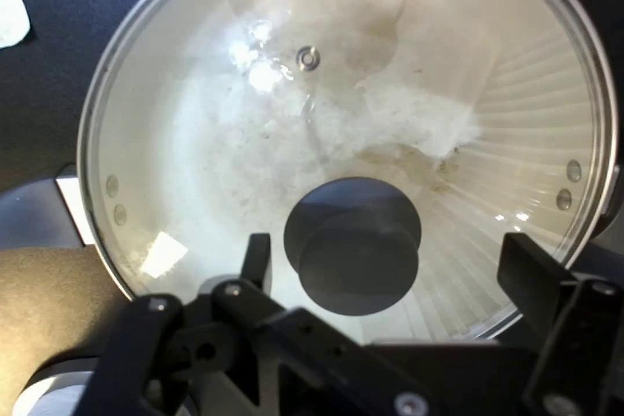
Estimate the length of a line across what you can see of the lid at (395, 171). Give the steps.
Real size ≈ 26.5 cm
Edge pixels: (80, 171), (611, 171)
Apparent size = 611 - 80 = 531 px
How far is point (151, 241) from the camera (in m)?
0.269
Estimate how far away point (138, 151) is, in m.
0.254
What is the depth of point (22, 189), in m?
0.221
